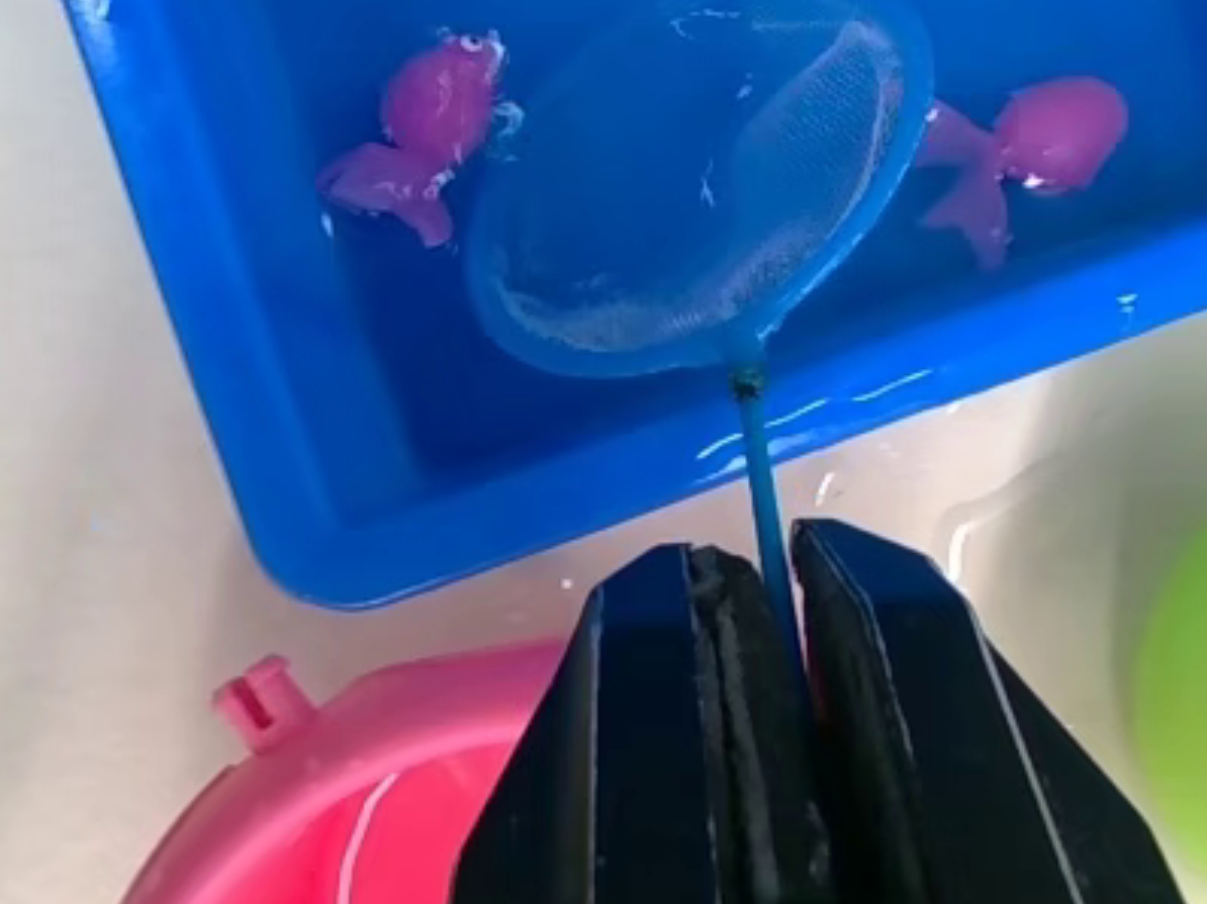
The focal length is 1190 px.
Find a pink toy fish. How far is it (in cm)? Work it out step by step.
Location: (1059, 131)
Endpoints: (923, 223), (1088, 79)
Size in pixels = sqrt((1088 - 923)**2 + (223 - 79)**2) = 219 px
Physical size ~ 3.9 cm
Distance from the camera = focal length * physical size / size in pixels = 1190 * 3.9 / 219 = 21.2 cm
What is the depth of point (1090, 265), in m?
0.155
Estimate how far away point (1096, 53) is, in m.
0.217
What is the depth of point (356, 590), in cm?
13.5
